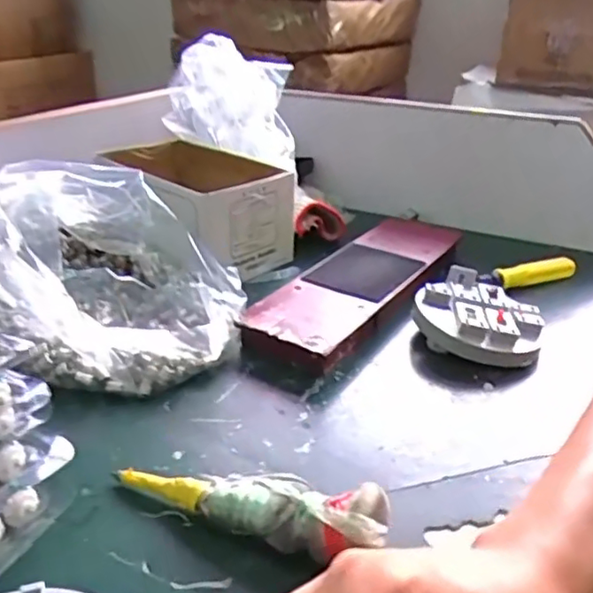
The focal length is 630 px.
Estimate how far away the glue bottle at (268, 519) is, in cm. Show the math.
Endpoints: (118, 481), (389, 510)
Actual size ≈ 14.2 cm
Size in the image = sqrt((389 - 118)^2 + (510 - 481)^2) = 273 px
Distance = focal length * actual size / size in the image = 630 * 14.2 / 273 = 32.8 cm
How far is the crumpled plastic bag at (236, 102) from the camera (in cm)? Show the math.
Endpoints: (162, 117), (294, 158)
Actual size ≈ 15.1 cm
Size in the image = sqrt((294 - 162)^2 + (158 - 117)^2) = 138 px
Distance = focal length * actual size / size in the image = 630 * 15.1 / 138 = 68.9 cm
